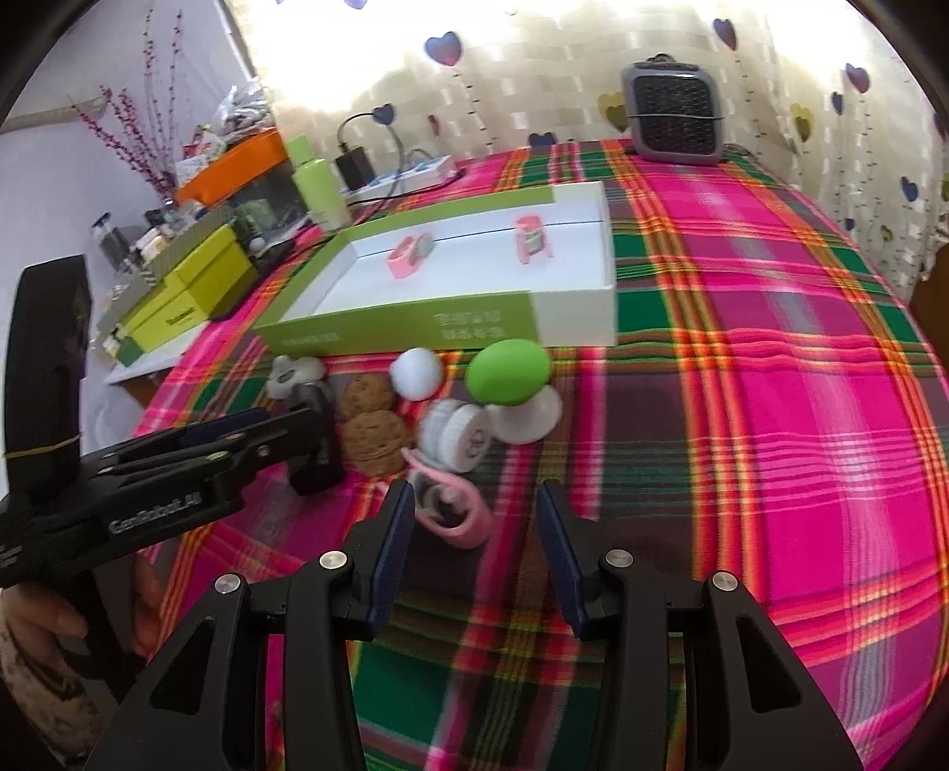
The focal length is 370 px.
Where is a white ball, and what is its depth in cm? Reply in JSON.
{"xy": [416, 373], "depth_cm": 17.0}
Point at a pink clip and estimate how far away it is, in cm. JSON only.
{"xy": [528, 228], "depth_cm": 23.6}
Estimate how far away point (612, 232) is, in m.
0.24
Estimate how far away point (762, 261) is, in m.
0.17
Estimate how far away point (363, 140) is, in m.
0.55
